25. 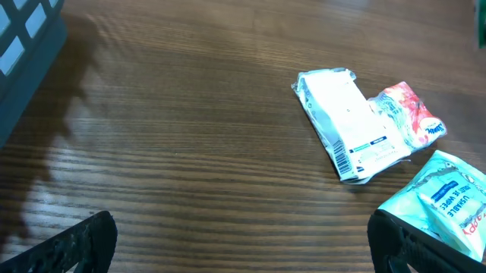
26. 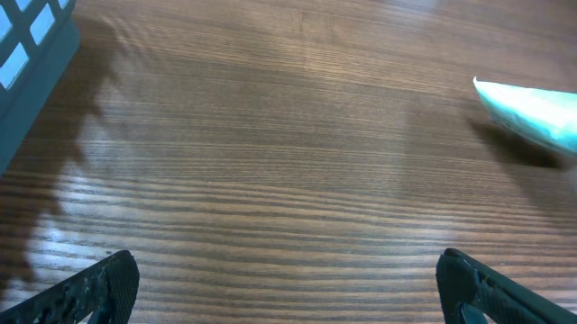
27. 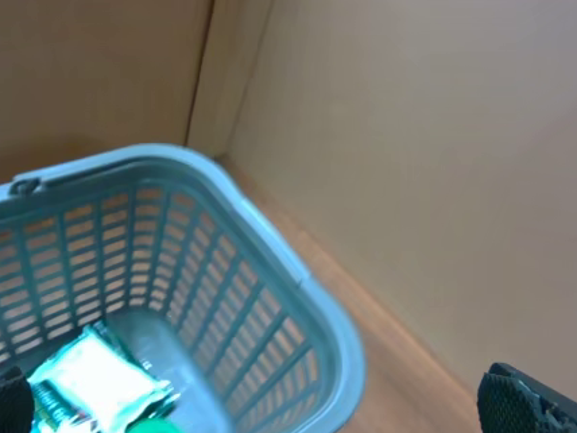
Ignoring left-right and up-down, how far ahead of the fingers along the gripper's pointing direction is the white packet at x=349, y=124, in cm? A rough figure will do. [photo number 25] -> 15 centimeters.
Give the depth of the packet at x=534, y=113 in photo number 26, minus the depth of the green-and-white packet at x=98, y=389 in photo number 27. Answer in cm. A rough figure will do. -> -22 centimeters.
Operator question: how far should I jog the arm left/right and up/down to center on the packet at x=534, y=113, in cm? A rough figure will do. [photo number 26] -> Right by 21 centimeters / up by 0 centimeters.
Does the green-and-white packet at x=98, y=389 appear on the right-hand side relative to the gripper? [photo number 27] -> Nope.
